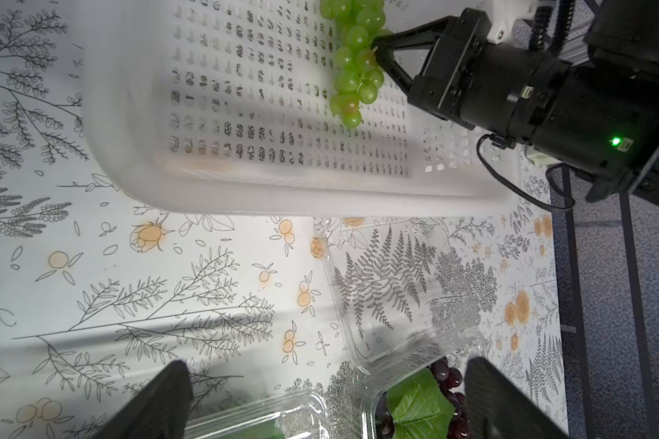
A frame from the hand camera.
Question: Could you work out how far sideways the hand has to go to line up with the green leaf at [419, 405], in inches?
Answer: Right by 3.2 in

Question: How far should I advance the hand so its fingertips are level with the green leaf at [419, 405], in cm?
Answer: Approximately 10.4 cm

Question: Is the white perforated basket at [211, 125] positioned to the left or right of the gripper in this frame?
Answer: Left

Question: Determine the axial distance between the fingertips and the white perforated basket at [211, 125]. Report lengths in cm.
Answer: Approximately 17.9 cm

